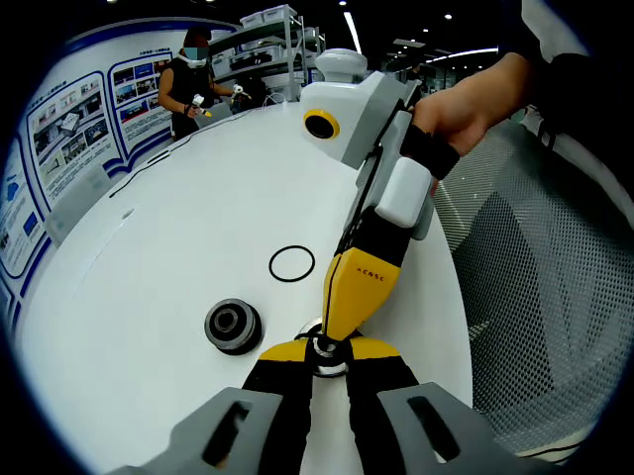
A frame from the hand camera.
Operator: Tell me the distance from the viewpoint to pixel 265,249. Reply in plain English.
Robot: The camera is 21.0 centimeters from pixel 265,249.
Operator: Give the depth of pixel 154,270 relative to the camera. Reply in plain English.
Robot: Approximately 19.6 centimeters.
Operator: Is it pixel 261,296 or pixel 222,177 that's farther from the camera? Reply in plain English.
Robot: I'd go with pixel 222,177.
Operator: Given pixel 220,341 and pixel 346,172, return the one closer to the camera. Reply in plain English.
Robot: Pixel 220,341, I think.
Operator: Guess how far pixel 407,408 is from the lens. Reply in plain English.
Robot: The depth is 4.3 centimeters.
